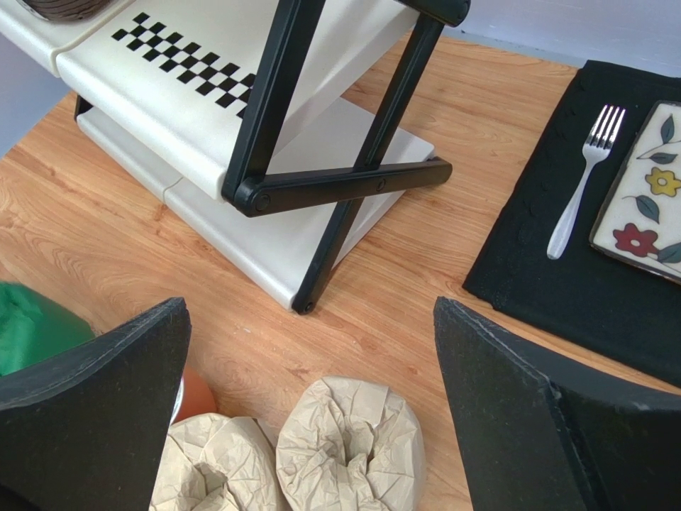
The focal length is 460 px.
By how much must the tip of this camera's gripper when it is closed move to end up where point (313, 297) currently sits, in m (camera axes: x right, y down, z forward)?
(-0.018, 0.026, 0.317)

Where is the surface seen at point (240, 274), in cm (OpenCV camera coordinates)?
(-11.5, 2.1, 51.6)

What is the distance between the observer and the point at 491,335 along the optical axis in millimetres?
106

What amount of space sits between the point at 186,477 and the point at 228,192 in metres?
0.201

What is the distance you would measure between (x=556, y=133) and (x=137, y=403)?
0.553 meters

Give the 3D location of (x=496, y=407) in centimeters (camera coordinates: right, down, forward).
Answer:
(3.3, 3.2, 9.8)

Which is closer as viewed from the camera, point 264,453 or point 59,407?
point 59,407

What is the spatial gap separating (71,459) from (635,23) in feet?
2.244

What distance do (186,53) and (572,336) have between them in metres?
0.414

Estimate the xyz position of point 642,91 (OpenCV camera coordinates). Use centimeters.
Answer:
(34.7, -18.9, 54.3)

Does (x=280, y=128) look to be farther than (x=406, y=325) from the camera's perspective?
No

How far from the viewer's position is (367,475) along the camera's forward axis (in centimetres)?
30.0

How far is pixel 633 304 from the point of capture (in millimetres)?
431

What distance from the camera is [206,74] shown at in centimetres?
34.0

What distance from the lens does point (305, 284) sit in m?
0.454

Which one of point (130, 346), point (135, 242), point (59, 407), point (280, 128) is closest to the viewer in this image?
point (59, 407)

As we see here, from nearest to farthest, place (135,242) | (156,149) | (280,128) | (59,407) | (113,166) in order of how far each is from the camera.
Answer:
(59,407) → (280,128) → (156,149) → (135,242) → (113,166)

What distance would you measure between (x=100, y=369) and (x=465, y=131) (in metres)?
0.546

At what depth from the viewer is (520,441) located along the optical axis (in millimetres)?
87

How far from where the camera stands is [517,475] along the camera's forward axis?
88 mm

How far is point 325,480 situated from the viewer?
298mm

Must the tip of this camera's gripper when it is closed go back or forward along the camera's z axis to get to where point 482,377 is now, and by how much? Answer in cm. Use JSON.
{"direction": "back", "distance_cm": 4.3}

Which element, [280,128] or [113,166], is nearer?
[280,128]

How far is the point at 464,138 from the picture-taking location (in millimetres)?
561

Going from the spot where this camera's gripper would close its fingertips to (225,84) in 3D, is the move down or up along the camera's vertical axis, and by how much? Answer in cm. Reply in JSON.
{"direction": "up", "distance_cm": 14.2}

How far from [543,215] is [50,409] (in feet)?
1.627

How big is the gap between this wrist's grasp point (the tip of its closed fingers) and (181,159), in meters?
0.198
